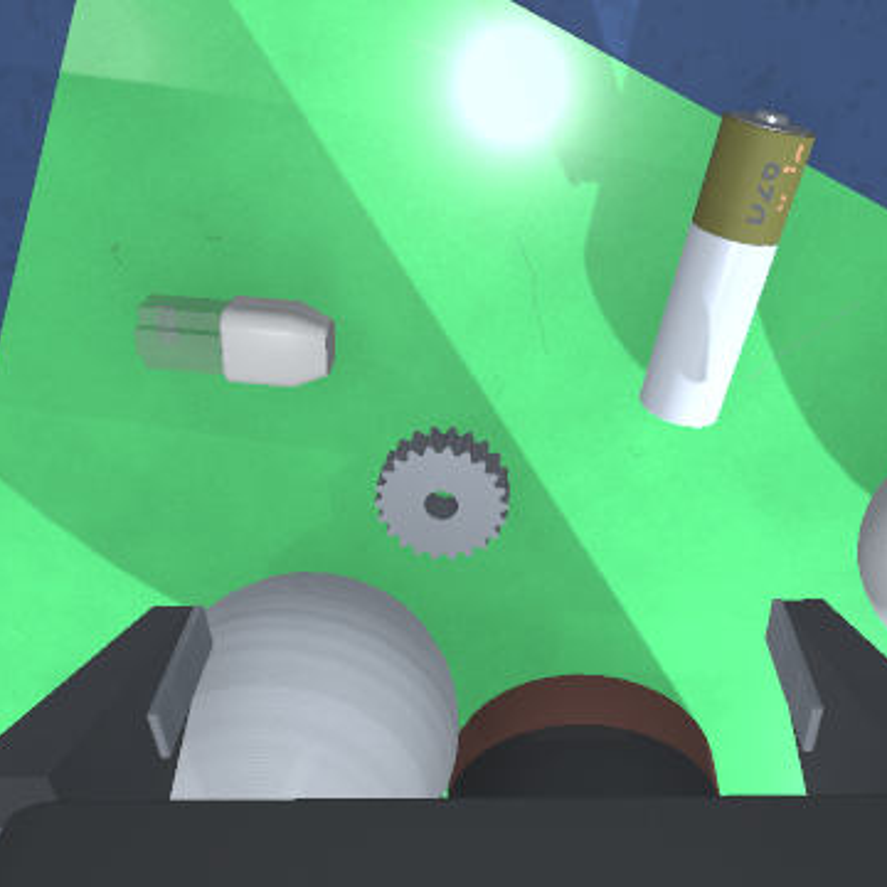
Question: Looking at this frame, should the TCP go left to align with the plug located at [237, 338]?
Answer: yes

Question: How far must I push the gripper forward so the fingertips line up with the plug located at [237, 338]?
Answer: 29 mm

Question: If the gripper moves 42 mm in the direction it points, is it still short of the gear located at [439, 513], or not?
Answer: no

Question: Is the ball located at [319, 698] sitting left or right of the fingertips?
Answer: left

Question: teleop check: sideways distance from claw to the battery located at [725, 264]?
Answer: right by 38 mm

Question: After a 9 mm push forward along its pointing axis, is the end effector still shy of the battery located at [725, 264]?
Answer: yes

